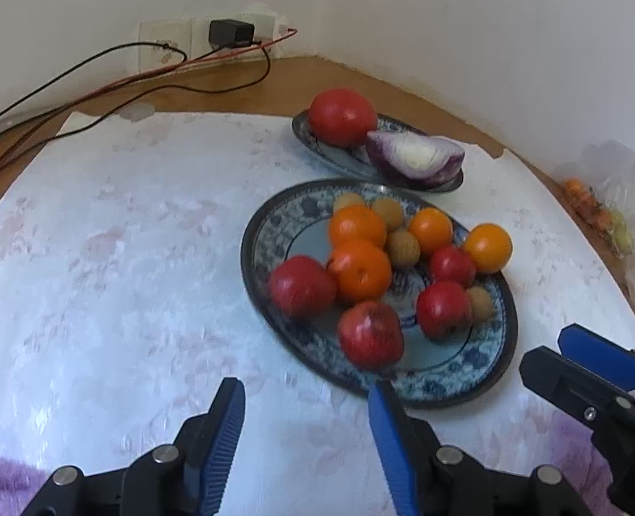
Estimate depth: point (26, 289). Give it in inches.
about 6.0 in
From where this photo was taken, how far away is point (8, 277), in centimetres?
about 15.3 cm
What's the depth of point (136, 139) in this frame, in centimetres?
about 28.9 cm
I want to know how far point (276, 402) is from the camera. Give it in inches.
about 5.8 in
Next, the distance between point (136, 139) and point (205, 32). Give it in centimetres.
about 30.0 cm
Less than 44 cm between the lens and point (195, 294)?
yes
